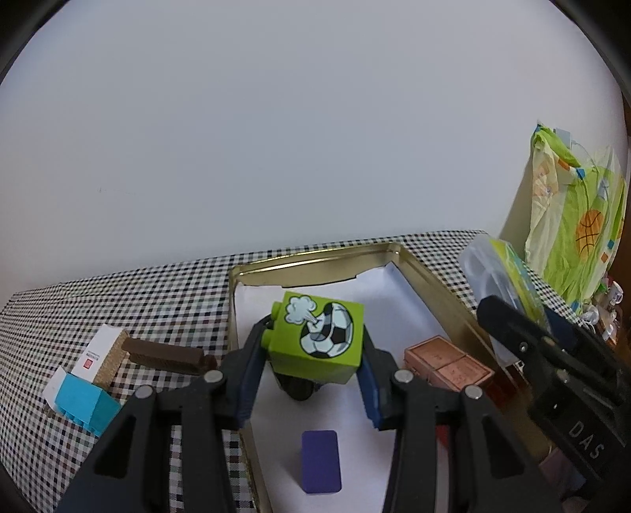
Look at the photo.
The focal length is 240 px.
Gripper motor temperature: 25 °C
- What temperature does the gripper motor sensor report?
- The gripper motor sensor reports 25 °C.
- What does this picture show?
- A black robot gripper holds a green block with a soccer ball picture above a gold-rimmed tray, on a table with a black and white checked cloth.
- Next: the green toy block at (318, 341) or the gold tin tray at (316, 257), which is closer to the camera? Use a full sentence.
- Of the green toy block at (318, 341) and the gold tin tray at (316, 257), nearest the camera position is the green toy block.
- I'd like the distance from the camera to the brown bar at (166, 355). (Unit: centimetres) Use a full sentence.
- Judging by eye, the brown bar at (166, 355) is 17.7 centimetres from the camera.
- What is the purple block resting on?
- The white surface inside the tray
